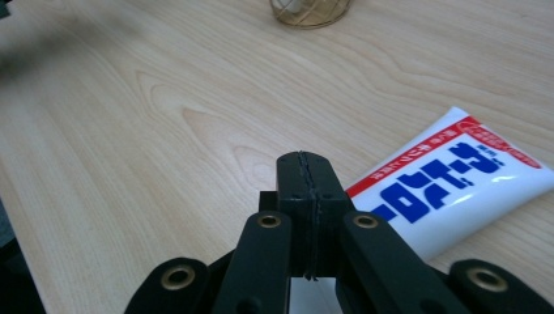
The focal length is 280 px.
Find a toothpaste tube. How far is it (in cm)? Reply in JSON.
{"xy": [459, 177], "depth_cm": 12.4}
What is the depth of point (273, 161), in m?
0.172
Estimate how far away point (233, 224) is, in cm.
15.5
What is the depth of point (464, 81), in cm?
18.2
